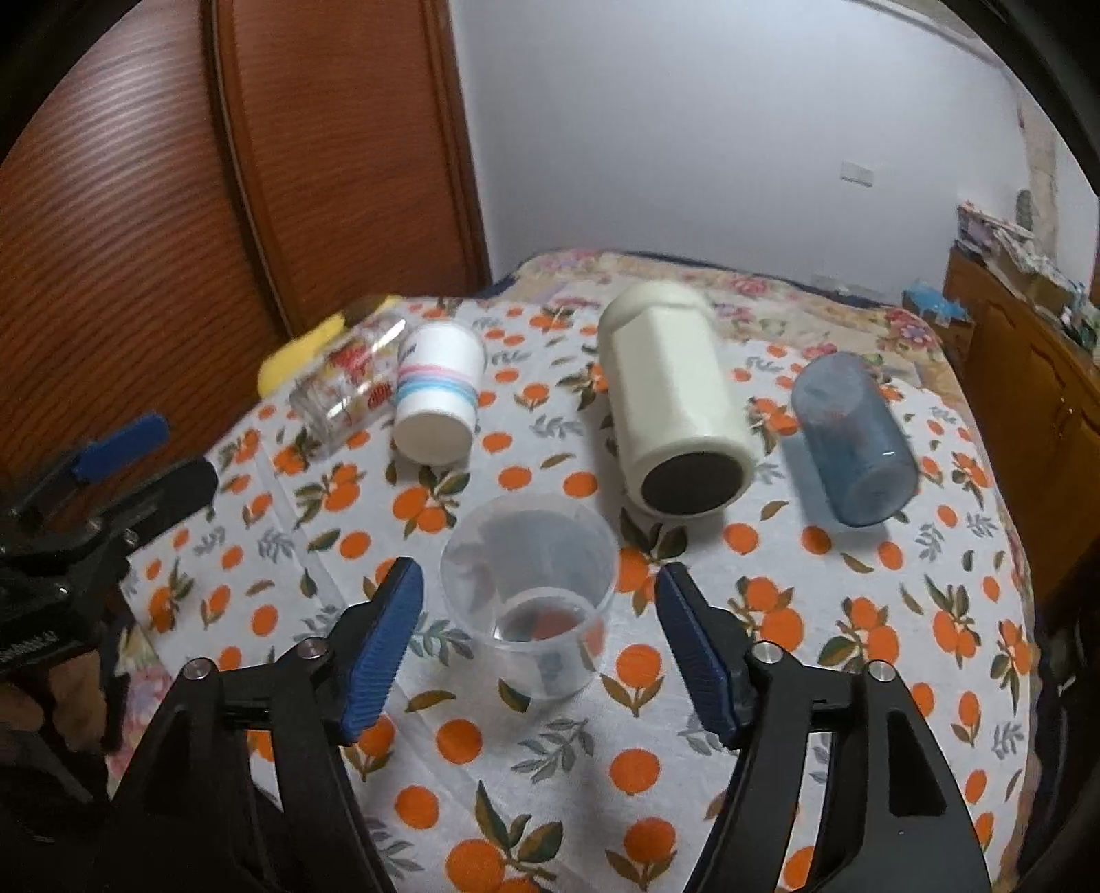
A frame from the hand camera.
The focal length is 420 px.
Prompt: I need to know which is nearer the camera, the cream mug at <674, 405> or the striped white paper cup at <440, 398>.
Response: the cream mug

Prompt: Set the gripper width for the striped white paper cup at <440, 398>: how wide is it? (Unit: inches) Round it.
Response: 2 inches

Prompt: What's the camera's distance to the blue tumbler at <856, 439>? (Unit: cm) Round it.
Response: 19 centimeters

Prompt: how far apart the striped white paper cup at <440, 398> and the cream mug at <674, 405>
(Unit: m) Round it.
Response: 0.13 meters

